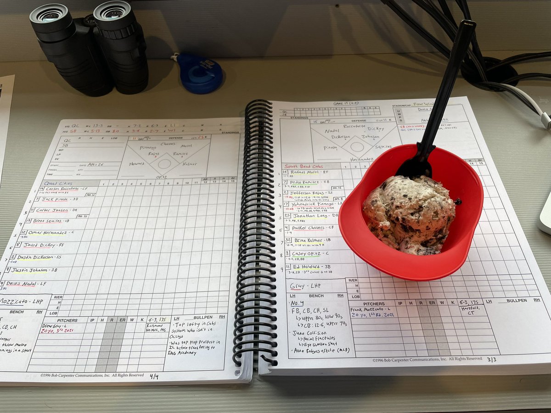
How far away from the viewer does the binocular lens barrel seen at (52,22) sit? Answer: 49.8 cm
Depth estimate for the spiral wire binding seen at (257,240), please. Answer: 45.8 cm
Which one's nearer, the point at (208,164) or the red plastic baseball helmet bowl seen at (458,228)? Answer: the red plastic baseball helmet bowl seen at (458,228)
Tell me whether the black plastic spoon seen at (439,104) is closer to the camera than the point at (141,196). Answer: yes
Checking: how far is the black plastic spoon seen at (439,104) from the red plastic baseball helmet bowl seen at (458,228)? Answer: 10.8 cm
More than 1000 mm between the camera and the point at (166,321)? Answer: no
